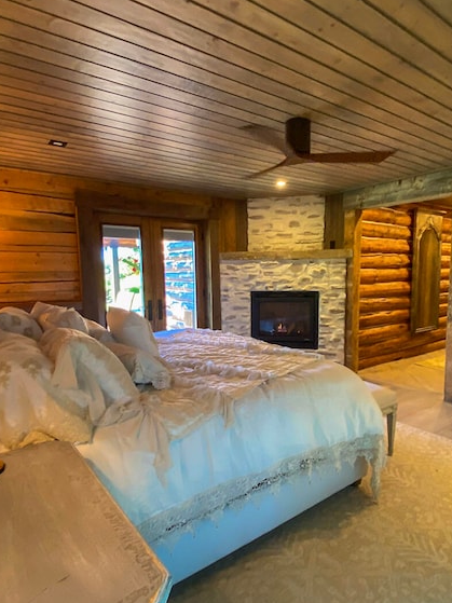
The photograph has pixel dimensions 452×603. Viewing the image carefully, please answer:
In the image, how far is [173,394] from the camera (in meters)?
1.98

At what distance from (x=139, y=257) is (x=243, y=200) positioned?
1.60 m

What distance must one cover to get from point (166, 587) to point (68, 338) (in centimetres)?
116

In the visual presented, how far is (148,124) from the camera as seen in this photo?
2.76 metres

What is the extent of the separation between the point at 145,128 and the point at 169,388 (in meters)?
1.84

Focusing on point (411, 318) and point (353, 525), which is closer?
point (353, 525)

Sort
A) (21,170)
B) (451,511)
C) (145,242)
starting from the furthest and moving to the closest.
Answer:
(145,242)
(21,170)
(451,511)

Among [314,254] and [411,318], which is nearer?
[314,254]

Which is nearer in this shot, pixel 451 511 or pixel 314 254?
pixel 451 511

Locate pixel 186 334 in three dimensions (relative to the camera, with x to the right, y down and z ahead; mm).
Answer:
(-365, 321, 3721)

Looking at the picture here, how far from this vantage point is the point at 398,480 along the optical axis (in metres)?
2.55

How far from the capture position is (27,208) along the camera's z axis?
392 cm

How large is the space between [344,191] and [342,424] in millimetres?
3506

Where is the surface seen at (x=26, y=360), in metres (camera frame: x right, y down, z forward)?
(-0.78, 0.24, 1.60)

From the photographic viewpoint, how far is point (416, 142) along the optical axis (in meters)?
3.13

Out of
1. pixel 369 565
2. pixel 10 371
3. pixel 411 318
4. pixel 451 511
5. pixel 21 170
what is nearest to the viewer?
pixel 10 371

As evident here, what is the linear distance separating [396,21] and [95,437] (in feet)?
6.80

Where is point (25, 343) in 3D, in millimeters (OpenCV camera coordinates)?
(-897, 194, 1823)

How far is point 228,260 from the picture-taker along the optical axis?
5.26 metres

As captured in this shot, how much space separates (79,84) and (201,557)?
8.06 ft

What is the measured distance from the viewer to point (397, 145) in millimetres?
3180

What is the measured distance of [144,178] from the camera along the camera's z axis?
4.28 metres

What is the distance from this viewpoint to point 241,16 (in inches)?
64.0
